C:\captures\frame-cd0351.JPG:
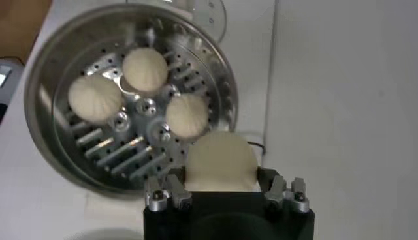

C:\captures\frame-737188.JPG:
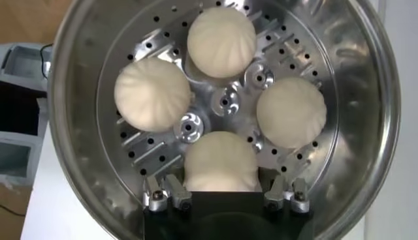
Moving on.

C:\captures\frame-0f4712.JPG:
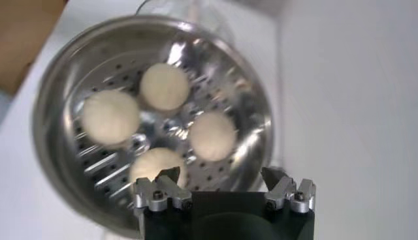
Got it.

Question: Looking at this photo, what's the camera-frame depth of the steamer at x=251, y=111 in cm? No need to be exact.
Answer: 36 cm

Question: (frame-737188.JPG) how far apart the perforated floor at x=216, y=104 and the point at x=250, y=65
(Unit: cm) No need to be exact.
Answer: 6 cm

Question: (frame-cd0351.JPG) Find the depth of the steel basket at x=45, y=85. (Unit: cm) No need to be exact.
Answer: 31 cm

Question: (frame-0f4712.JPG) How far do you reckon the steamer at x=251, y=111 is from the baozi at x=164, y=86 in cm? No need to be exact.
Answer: 15 cm

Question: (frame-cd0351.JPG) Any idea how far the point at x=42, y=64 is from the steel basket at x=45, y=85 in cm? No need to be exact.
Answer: 3 cm

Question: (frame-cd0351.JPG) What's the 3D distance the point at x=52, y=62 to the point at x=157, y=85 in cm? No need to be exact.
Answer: 15 cm

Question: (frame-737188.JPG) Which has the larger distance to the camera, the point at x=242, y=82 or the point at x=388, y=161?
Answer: the point at x=242, y=82

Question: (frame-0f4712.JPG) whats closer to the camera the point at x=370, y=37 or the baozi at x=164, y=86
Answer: the baozi at x=164, y=86

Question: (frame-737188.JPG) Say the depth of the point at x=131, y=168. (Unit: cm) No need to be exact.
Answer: 23 cm

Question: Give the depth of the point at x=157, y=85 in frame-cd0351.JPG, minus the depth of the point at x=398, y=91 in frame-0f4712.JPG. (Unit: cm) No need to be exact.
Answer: -17 cm

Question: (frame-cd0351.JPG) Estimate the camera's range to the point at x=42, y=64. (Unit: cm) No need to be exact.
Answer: 29 cm

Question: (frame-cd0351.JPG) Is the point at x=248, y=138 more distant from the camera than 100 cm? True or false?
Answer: false

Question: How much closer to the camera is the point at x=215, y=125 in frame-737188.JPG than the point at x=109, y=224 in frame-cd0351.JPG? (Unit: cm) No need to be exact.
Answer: 21 cm

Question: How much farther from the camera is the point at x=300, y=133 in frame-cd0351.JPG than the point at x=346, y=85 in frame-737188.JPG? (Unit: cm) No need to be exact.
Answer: 39 cm

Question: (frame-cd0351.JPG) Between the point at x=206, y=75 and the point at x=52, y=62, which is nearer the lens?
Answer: the point at x=52, y=62

